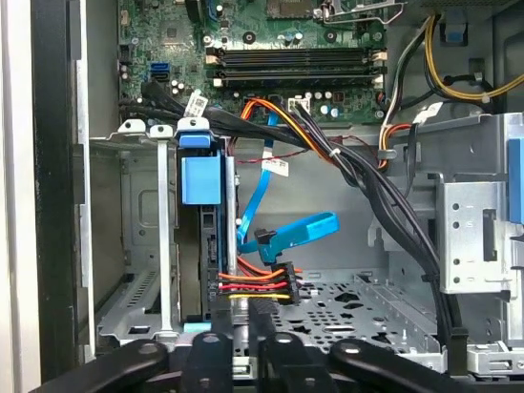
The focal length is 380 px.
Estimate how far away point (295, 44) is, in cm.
34.7
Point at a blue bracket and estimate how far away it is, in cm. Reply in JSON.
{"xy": [317, 226], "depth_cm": 22.0}
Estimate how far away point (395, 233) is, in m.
0.243
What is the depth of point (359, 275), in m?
0.363
